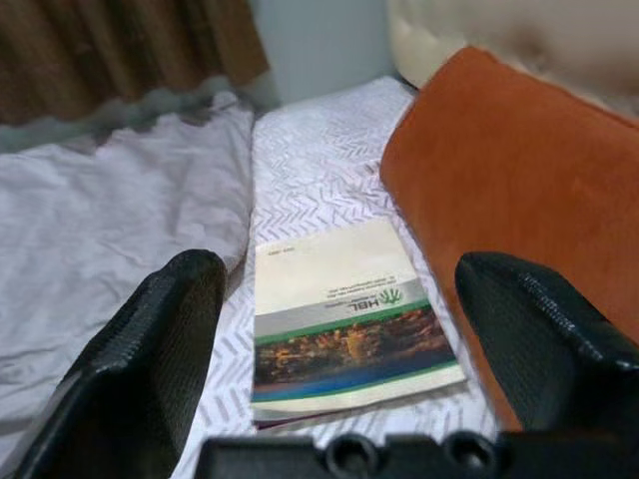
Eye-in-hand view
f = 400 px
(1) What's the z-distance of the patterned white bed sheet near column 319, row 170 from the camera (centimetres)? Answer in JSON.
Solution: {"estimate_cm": 77.0}
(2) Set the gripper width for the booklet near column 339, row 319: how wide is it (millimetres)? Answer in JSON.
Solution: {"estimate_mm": 200}
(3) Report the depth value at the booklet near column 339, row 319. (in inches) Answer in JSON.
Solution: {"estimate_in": 18.0}
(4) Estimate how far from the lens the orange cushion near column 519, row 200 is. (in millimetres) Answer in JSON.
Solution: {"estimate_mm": 327}
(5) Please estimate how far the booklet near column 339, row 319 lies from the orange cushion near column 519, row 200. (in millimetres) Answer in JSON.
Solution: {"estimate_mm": 228}
